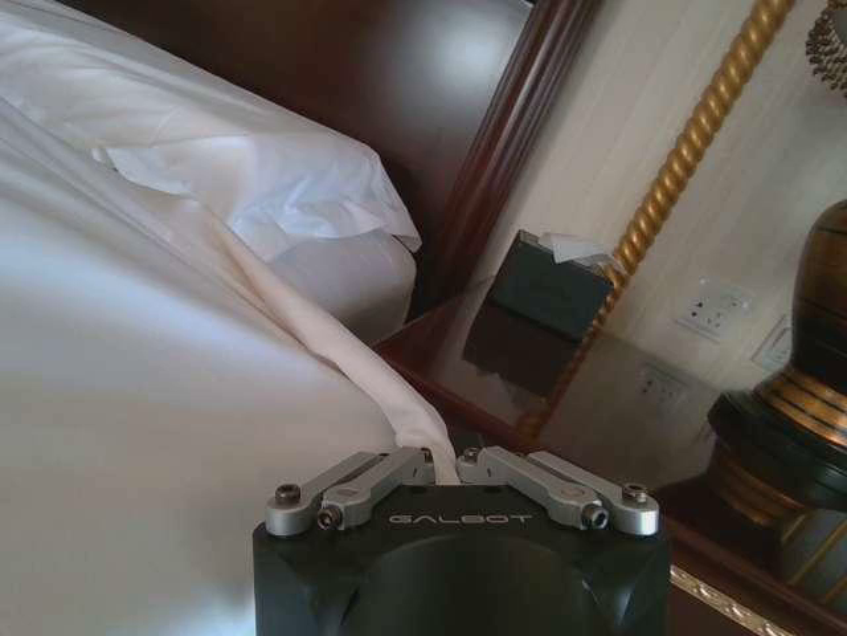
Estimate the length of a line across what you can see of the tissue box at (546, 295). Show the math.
True span ≈ 8.5 cm
Endpoints: (534, 321), (563, 263)
Apparent span = √((563 − 534)² + (321 − 263)²) = 65 px
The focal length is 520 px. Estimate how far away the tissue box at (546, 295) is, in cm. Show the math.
Depth = focal length × true span ÷ apparent span = 520 × 8.5 ÷ 65 = 68.0 cm
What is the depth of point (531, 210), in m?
0.887
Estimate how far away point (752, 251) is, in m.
0.788
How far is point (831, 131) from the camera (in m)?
0.715
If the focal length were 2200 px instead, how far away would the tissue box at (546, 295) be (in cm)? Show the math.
Depth = focal length × true span ÷ apparent span = 2200 × 8.5 ÷ 65 = 287.7 cm
